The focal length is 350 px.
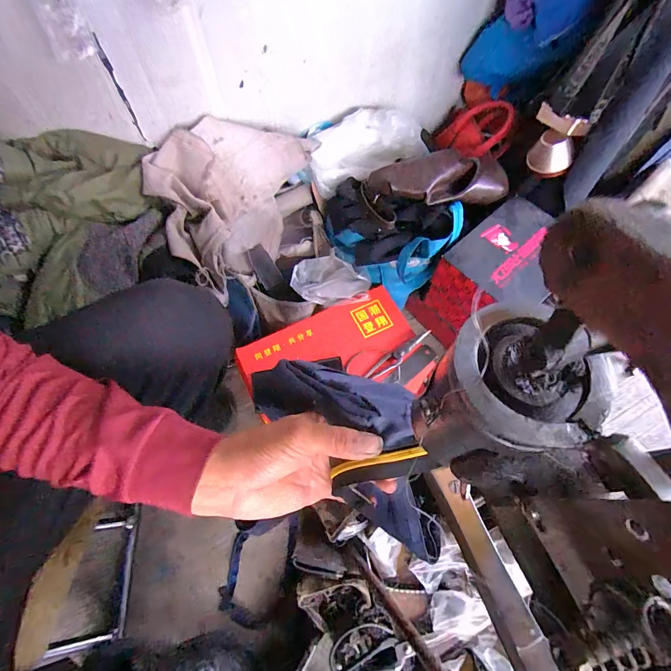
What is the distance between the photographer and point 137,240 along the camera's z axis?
51.8cm

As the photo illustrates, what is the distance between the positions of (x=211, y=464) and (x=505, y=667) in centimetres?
55.1

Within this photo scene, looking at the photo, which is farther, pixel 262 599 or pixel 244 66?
pixel 262 599

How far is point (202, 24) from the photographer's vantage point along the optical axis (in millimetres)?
462

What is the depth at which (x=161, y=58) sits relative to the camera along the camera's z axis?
44.8cm

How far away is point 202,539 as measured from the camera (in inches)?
22.94

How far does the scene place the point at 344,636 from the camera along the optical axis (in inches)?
19.43

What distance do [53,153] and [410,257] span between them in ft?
1.734

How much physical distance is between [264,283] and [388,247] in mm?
241

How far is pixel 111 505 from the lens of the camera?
1.910ft

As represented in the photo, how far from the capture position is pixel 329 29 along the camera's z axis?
56.5 cm

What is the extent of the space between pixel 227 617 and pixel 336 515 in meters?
0.229

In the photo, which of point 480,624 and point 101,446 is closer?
point 101,446

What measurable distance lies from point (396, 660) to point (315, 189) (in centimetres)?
75.3

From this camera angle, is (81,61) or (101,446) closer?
(101,446)

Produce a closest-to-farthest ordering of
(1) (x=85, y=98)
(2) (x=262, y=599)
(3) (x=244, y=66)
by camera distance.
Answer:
1. (1) (x=85, y=98)
2. (3) (x=244, y=66)
3. (2) (x=262, y=599)

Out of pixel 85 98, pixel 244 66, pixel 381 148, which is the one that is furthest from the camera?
pixel 381 148

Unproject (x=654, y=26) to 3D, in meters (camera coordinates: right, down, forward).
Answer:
(0.377, -0.366, 0.418)

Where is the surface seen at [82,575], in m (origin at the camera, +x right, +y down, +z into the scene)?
(-0.386, 0.365, 0.539)

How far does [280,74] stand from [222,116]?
0.115 meters

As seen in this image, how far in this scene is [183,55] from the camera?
44.7 centimetres

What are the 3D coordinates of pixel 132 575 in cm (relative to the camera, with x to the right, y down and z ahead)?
(-31.5, 37.3, 54.9)

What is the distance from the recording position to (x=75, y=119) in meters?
0.465
